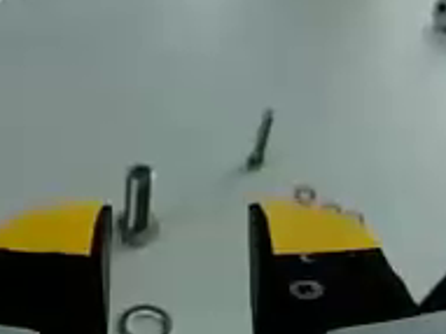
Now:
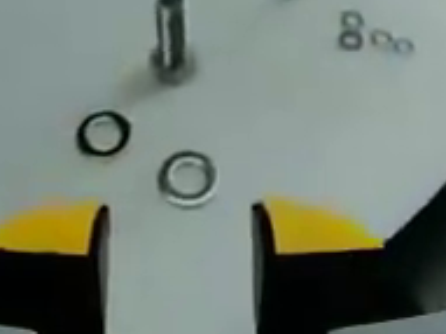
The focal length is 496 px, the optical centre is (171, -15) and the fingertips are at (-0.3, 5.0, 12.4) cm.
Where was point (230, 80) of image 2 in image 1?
[189, 243]
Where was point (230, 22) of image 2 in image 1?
[191, 190]
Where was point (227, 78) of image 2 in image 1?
[187, 241]
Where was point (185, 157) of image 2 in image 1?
[143, 310]
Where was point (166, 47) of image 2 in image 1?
[132, 213]
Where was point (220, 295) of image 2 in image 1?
out of view
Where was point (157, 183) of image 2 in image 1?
[117, 330]
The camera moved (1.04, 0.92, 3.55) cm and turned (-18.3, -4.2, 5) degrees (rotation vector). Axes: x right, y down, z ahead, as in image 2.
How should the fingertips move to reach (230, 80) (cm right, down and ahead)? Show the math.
Match in image 1: (189, 243)
Lens distortion: too large to triangulate
Depth by eye ≈ 33.5 cm
Right of the camera = (x - centre x) · depth / focal length = (230 - 171) · 33.5 / 496 = 4.0 cm
Down from the camera = (y - centre y) · depth / focal length = (80 - (-15)) · 33.5 / 496 = 6.4 cm
From the fingertips = (right, down, depth) - fingertips = (4.0, 6.4, 33.5) - (-0.3, 5.0, 12.4) = (4.3, 1.4, 21.1) cm
If I closed now, would that point be between the fingertips? no
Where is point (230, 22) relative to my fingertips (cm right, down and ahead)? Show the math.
Match in image 1: (191, 190)
Lens distortion: too large to triangulate
Depth by eye ≈ 37.4 cm
Right of the camera = (x - centre x) · depth / focal length = (230 - 171) · 37.4 / 496 = 4.4 cm
Down from the camera = (y - centre y) · depth / focal length = (22 - (-15)) · 37.4 / 496 = 2.8 cm
From the fingertips = (right, down, depth) - fingertips = (4.4, 2.8, 37.4) - (-0.3, 5.0, 12.4) = (4.7, -2.2, 25.0) cm
If I closed now, would that point be between the fingertips? no
